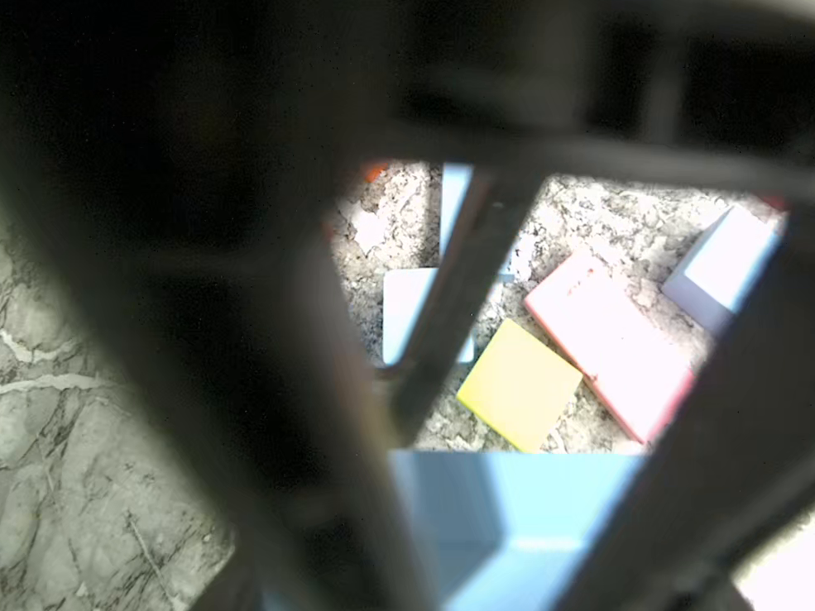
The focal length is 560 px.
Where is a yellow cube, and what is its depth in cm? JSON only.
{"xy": [519, 386], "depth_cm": 17.6}
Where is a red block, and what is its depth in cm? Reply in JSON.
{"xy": [640, 372], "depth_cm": 18.5}
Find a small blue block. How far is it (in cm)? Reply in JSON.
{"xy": [712, 279], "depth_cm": 17.9}
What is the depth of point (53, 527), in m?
0.20
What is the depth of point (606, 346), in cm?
18.8
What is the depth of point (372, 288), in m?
0.21
